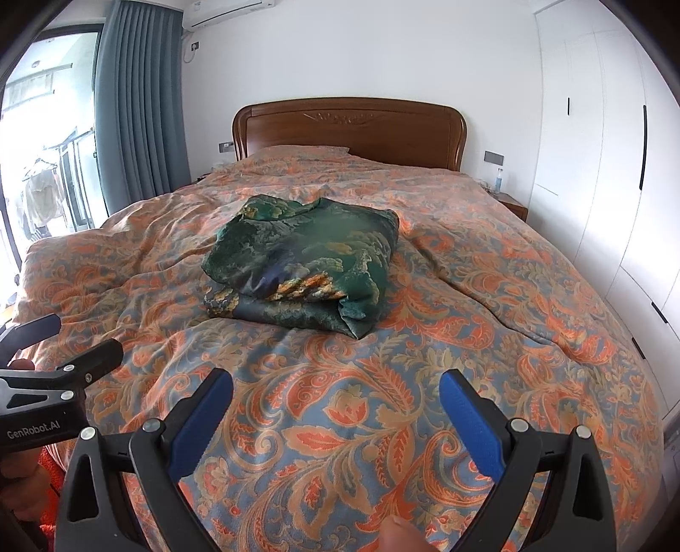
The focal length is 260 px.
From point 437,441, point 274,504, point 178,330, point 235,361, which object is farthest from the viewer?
point 178,330

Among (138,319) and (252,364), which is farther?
(138,319)

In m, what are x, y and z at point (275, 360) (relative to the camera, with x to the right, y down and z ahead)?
(-0.074, 0.084, 0.307)

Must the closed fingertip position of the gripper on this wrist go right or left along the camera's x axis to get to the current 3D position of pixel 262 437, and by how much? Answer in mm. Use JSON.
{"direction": "left", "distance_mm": 71}

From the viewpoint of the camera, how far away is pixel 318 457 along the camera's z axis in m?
0.20

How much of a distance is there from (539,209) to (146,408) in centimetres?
235.8

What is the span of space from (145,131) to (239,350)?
7.244 ft

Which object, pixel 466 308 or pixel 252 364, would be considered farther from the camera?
pixel 466 308

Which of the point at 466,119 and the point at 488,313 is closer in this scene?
the point at 488,313

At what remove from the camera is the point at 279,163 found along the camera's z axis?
4.630 feet

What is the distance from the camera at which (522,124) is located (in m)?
1.32

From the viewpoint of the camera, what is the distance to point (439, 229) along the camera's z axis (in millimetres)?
616

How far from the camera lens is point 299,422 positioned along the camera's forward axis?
0.23m

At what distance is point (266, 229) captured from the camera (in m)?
0.36

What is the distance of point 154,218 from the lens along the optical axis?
2.414ft

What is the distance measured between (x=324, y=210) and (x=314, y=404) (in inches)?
12.48

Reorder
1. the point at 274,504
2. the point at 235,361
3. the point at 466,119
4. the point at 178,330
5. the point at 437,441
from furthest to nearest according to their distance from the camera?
the point at 466,119
the point at 178,330
the point at 235,361
the point at 437,441
the point at 274,504

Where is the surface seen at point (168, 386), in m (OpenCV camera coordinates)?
(-0.201, 0.115, 0.254)

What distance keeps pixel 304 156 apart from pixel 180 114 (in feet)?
4.80

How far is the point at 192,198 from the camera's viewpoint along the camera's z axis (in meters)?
0.96

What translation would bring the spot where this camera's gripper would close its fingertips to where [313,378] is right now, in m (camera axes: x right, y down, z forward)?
(-0.026, 0.062, 0.155)

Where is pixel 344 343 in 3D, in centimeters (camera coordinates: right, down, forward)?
(1.2, 6.8, 33.7)

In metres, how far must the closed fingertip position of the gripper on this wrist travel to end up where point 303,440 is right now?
0.13

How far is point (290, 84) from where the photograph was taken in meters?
1.51

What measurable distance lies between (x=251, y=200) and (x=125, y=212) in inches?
29.28

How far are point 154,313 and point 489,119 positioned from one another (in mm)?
2224

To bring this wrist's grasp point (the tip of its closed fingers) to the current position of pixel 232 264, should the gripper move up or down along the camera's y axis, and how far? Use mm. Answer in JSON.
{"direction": "up", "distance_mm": 70}
